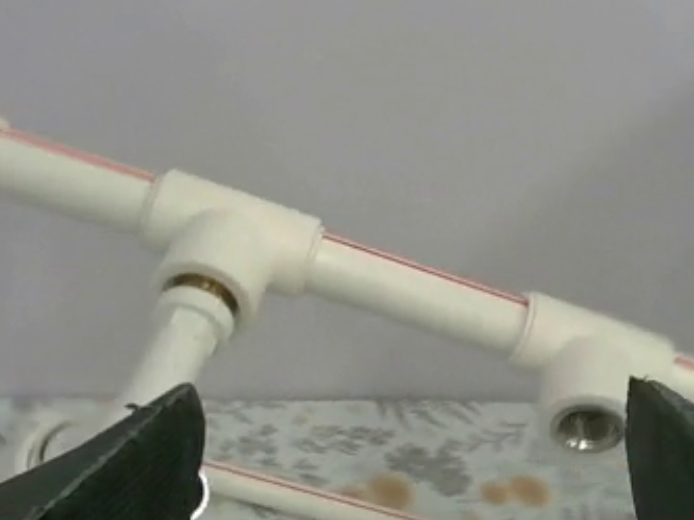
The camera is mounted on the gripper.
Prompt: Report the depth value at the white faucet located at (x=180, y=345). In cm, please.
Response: ~26.7 cm.

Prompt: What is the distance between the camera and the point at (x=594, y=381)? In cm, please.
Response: ~29.3 cm.

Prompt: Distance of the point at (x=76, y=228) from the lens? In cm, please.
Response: ~63.3 cm.

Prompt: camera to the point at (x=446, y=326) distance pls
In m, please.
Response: ~0.310 m.

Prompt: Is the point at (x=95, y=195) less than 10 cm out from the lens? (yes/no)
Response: No.

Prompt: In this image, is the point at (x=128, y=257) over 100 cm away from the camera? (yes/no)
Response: No.

